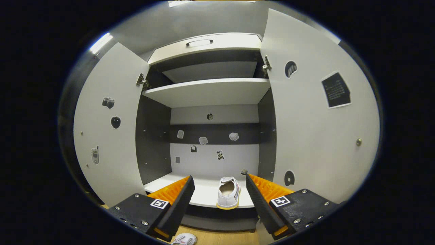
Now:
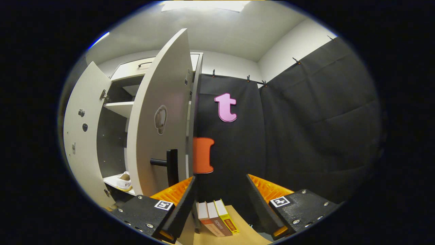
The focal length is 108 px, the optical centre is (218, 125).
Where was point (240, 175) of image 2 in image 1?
hidden
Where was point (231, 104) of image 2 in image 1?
hidden
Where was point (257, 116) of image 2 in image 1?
hidden
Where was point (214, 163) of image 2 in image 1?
hidden
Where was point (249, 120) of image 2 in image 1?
hidden
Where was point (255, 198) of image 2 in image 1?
on the gripper
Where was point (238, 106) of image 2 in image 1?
hidden
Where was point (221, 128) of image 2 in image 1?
hidden
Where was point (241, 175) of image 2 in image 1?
hidden
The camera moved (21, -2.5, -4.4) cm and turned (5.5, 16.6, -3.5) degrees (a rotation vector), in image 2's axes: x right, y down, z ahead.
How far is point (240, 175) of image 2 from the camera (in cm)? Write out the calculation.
Match in image 1: hidden, so can't triangulate
Estimated depth ≈ 76.1 cm
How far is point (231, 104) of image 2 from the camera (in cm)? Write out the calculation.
Match in image 1: hidden, so can't triangulate
Estimated depth ≈ 94.1 cm
